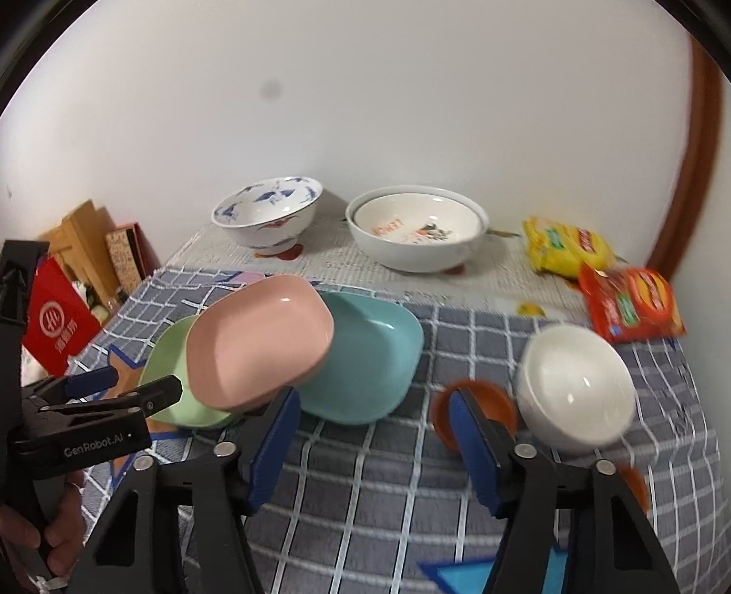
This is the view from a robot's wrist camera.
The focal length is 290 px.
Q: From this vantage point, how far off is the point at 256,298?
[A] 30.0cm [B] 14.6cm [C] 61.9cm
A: [A] 30.0cm
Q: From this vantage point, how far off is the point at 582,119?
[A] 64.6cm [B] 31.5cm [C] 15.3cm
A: [B] 31.5cm
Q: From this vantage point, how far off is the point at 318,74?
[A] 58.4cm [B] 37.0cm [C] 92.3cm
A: [B] 37.0cm
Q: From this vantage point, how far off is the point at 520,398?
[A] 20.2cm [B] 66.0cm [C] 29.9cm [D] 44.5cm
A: [A] 20.2cm
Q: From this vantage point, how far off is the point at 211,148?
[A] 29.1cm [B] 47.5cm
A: [B] 47.5cm
